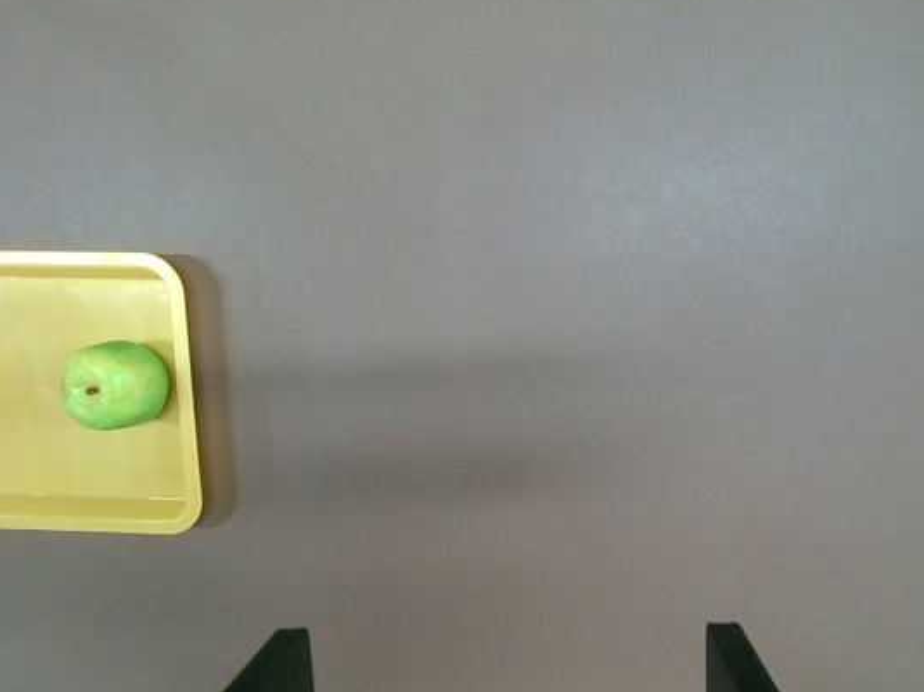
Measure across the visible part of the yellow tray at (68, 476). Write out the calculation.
True span ≈ 26.5 cm
Opposite edges: (99, 253), (99, 530)
Apparent span = 530 - 253 = 277 px
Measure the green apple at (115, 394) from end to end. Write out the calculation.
True span ≈ 7.5 cm
Opposite edges: (115, 341), (115, 428)
Apparent span = 428 - 341 = 87 px
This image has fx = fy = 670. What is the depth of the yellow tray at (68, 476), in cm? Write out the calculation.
Depth = focal length * true span / apparent span = 670 * 26.5 / 277 = 64.1 cm
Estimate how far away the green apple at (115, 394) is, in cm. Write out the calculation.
Depth = focal length * true span / apparent span = 670 * 7.5 / 87 = 57.8 cm
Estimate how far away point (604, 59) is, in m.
0.556
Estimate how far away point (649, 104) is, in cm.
56.1
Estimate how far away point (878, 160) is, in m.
0.556
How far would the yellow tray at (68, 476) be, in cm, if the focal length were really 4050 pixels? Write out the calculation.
Depth = focal length * true span / apparent span = 4050 * 26.5 / 277 = 387.5 cm
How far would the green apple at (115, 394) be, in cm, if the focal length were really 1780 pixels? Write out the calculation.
Depth = focal length * true span / apparent span = 1780 * 7.5 / 87 = 153.4 cm
